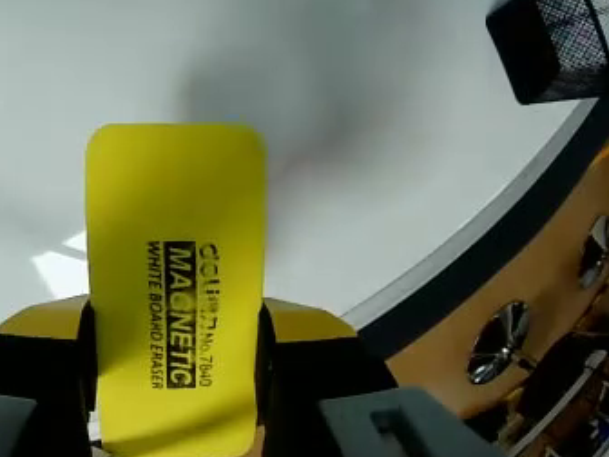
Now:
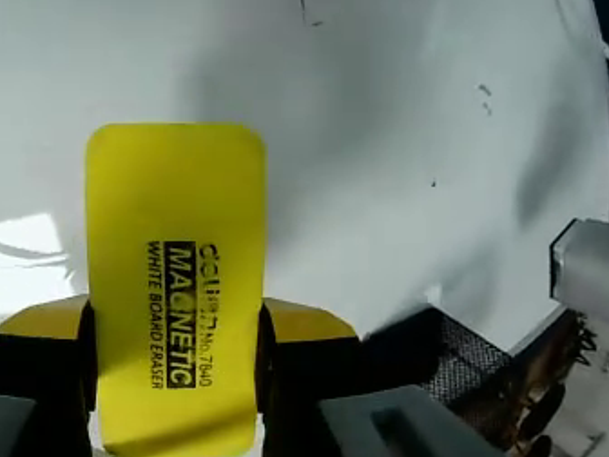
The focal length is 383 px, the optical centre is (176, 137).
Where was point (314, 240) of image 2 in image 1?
out of view
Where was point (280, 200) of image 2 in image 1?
out of view
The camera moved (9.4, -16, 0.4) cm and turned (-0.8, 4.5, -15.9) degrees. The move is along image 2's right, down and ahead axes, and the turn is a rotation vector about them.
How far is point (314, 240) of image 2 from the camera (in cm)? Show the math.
In image 1: out of view, so can't triangulate
Depth by eye ≈ 20.5 cm
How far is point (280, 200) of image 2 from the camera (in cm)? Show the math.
In image 1: out of view, so can't triangulate
Depth by eye ≈ 20.4 cm
